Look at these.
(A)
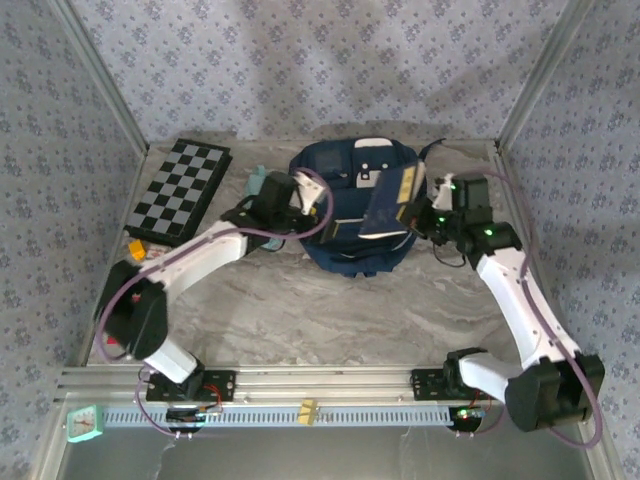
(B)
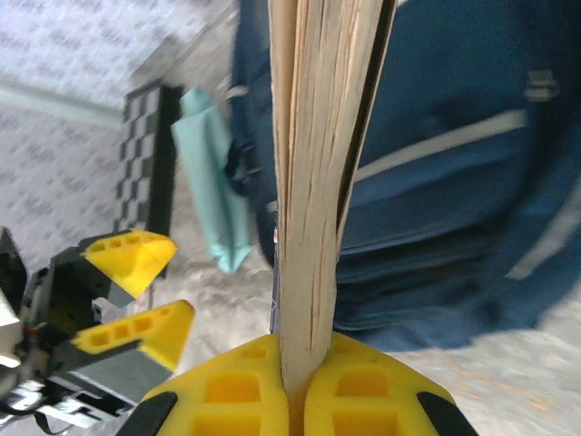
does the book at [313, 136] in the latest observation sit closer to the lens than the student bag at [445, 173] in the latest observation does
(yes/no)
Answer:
Yes.
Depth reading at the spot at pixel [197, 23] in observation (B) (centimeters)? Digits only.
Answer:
60.5
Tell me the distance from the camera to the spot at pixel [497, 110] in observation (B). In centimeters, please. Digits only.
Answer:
19.5
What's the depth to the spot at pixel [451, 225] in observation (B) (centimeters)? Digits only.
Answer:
21.3
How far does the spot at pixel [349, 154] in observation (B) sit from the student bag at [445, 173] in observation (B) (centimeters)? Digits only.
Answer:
17.8
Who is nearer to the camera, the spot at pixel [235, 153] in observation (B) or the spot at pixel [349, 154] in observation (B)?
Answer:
spot at pixel [349, 154] in observation (B)
